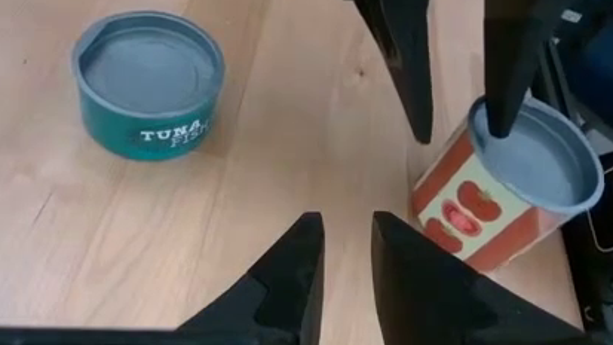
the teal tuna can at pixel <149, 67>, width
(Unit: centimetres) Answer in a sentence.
The span of the teal tuna can at pixel <149, 67> from edge to edge is 5.9 centimetres.
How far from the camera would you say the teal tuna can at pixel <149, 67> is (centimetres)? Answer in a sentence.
The estimated depth of the teal tuna can at pixel <149, 67> from the camera is 21.8 centimetres.
